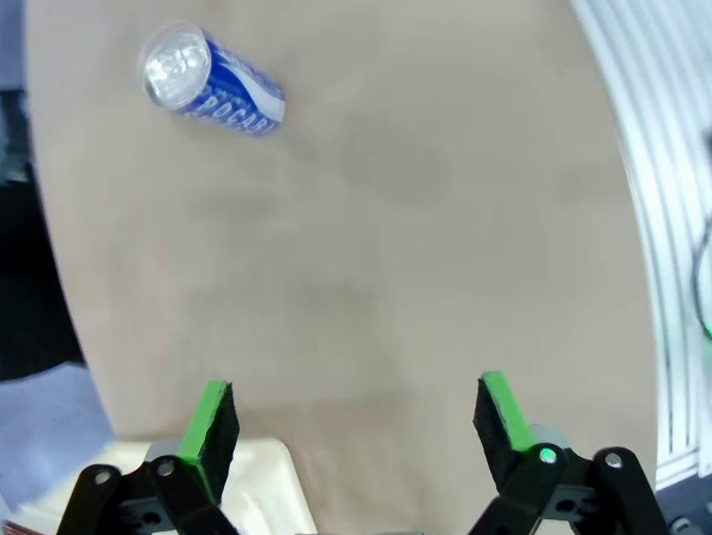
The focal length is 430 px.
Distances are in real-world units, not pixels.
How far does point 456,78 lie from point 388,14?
8.1cm

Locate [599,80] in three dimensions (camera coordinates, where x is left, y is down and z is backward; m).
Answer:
(-0.203, -0.155, -0.299)

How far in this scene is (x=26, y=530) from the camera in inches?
9.86

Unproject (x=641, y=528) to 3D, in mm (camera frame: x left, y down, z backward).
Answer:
(-58, 53, -62)

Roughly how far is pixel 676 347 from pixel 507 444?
492 mm

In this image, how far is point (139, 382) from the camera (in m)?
0.430

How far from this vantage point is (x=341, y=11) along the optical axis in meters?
0.332

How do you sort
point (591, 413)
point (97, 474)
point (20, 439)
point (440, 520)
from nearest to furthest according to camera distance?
1. point (97, 474)
2. point (591, 413)
3. point (440, 520)
4. point (20, 439)

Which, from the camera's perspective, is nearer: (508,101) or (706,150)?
(508,101)

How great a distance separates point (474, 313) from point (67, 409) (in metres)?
1.972

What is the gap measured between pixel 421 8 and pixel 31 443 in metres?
2.519

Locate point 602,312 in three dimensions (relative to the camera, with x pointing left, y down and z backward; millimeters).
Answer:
(-209, 38, -327)

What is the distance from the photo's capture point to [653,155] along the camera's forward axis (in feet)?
1.347

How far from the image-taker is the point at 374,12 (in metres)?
0.327

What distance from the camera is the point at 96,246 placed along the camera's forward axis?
416 mm

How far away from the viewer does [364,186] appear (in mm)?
352

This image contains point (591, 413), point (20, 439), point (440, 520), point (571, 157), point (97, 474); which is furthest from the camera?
point (20, 439)

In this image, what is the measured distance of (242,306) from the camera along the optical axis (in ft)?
1.278

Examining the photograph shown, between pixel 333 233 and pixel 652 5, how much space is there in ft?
1.616

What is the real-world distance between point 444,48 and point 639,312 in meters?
0.279

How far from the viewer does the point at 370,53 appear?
333mm

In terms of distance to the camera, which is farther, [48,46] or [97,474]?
[48,46]

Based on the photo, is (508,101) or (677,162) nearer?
(508,101)
